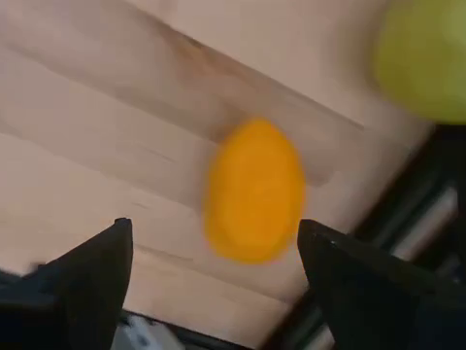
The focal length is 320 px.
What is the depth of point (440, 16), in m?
0.112
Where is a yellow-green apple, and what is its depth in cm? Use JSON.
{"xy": [440, 56], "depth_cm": 11.5}
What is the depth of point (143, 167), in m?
0.190
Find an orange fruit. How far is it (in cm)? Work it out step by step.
Pixel: (254, 190)
Edges: (245, 264), (265, 120)
Apparent size = sqrt((265 - 245)**2 + (264 - 120)**2) = 145 px
Physical size ~ 7.5 cm
Distance = focal length * physical size / apparent size = 320 * 7.5 / 145 = 16.6 cm
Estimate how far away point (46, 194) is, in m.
0.198
